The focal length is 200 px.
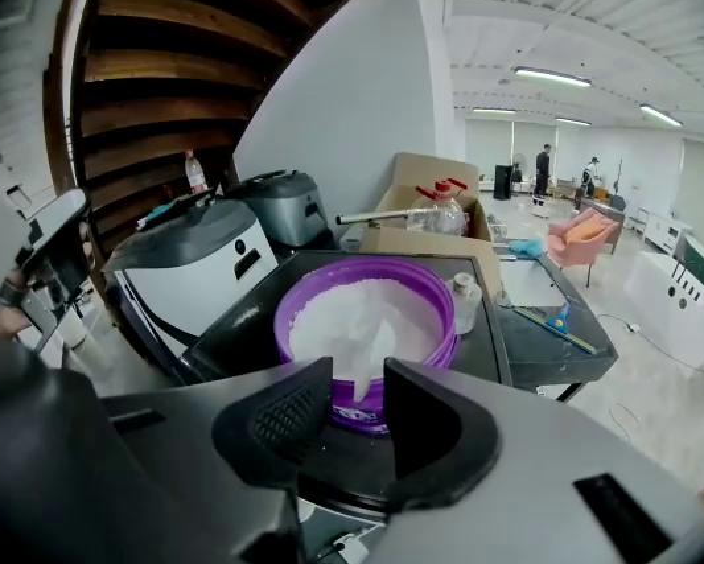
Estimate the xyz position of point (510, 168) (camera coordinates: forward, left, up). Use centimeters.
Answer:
(375.3, -407.2, 283.2)

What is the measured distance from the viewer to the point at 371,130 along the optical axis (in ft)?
3.53

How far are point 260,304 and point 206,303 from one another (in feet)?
0.74

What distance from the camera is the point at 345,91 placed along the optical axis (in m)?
0.94

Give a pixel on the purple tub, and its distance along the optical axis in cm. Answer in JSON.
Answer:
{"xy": [287, 317], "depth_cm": 20.2}

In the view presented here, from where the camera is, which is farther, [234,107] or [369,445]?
[234,107]

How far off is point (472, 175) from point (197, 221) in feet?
4.64

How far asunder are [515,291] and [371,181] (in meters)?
1.12

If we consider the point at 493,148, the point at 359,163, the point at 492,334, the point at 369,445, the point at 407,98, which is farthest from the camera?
the point at 493,148

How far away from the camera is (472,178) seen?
1.02 m

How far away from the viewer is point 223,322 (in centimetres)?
42.1

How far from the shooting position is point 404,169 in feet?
3.64

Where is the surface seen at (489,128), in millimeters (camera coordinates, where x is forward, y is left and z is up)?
(3426, -3379, 3699)

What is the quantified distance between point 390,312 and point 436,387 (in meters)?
0.14

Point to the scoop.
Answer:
(366, 358)

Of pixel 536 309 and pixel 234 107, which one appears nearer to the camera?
pixel 536 309

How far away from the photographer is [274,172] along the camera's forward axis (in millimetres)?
1142

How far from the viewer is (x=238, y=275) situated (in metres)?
0.62

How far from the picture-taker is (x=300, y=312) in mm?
221
